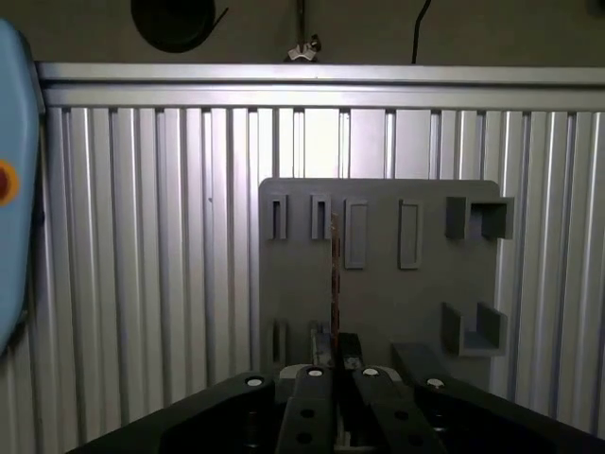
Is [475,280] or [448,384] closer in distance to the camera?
[448,384]

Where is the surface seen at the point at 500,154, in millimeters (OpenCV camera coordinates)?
(173, -67, 324)

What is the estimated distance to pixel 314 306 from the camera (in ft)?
1.06

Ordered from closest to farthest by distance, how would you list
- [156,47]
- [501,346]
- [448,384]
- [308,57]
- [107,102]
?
[448,384] < [501,346] < [107,102] < [308,57] < [156,47]

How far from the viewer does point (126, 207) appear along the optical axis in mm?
320

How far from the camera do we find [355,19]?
3.530ft

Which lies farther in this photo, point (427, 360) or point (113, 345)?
point (113, 345)

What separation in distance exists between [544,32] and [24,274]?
4.676 feet

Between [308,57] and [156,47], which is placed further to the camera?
[156,47]

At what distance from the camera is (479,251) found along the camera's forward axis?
0.32 metres

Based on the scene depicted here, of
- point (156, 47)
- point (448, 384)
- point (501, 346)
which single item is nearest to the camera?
point (448, 384)

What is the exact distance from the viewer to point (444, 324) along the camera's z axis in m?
0.32

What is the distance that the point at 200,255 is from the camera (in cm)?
32.5

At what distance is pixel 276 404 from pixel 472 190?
0.27m

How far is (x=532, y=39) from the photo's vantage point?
1.13 m

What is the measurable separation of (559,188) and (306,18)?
97.2 cm

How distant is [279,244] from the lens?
31.8 cm

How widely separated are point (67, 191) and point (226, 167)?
0.457 ft

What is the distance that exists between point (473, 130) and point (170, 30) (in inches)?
40.71

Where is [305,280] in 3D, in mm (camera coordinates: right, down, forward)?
(2, 42, 322)

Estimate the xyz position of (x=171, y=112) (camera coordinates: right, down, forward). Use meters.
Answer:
(-0.111, -0.101, 0.315)

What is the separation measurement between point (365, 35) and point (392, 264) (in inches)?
38.21

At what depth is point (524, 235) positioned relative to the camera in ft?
1.08
